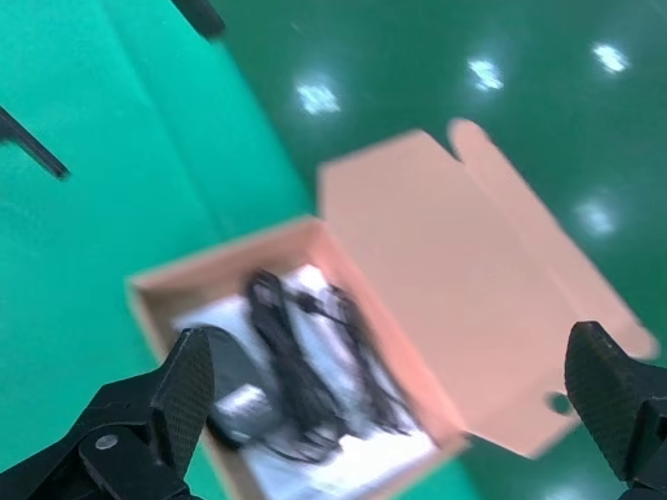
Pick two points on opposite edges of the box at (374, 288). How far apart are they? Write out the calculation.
Real span ≈ 28.7 cm
Endpoints: (318, 179), (458, 450)
Span in pixels = sqrt((458 - 318)^2 + (450 - 179)^2) = 305 px
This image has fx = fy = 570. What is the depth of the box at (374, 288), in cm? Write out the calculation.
Depth = focal length * real span / span in pixels = 570 * 28.7 / 305 = 53.6 cm
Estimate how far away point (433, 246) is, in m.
0.55
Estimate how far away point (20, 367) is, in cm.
44.5
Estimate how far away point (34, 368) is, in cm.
44.7
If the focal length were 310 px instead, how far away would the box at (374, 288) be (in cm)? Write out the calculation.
Depth = focal length * real span / span in pixels = 310 * 28.7 / 305 = 29.2 cm
